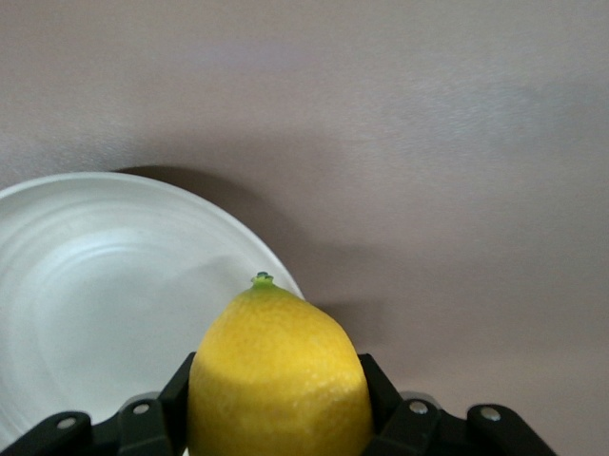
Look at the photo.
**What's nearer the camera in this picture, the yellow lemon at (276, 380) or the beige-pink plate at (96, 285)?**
The yellow lemon

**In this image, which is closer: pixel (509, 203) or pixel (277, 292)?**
Pixel (277, 292)

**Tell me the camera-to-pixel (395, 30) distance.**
~0.163m

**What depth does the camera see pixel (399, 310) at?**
~0.192m

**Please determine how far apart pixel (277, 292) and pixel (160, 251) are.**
~0.068m

